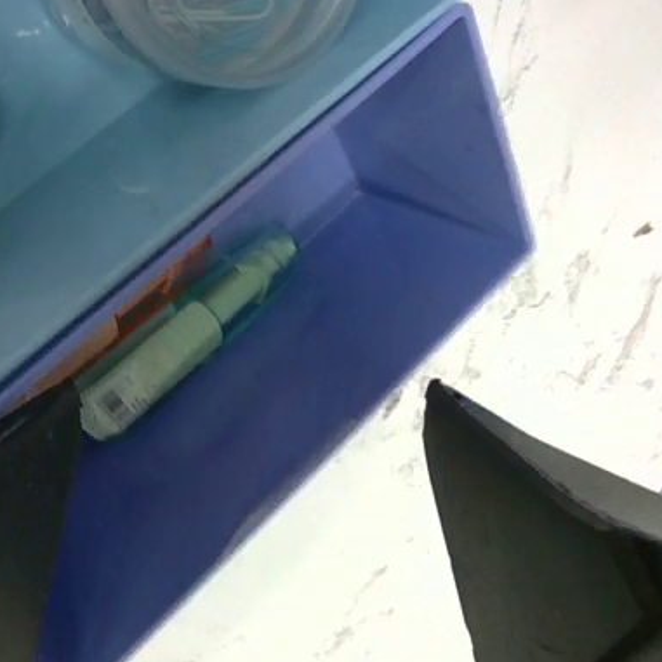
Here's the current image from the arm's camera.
Q: how far is the hand from the purple-blue bin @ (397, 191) at the finger tips
I need it in millimetres. Return JSON.
A: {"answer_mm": 99}
